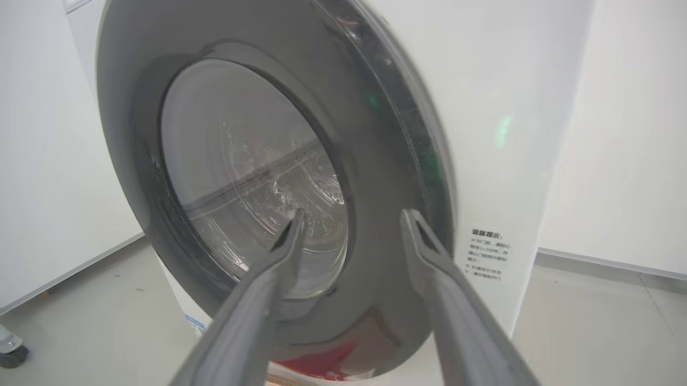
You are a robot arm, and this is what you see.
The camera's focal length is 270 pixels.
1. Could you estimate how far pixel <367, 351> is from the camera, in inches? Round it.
10 in
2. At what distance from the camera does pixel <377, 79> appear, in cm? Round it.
16 cm
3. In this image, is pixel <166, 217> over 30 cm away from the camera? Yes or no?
Yes
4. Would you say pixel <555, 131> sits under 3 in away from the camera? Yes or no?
No
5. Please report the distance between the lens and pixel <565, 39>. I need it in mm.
141 mm
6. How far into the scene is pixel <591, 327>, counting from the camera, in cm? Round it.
62 cm
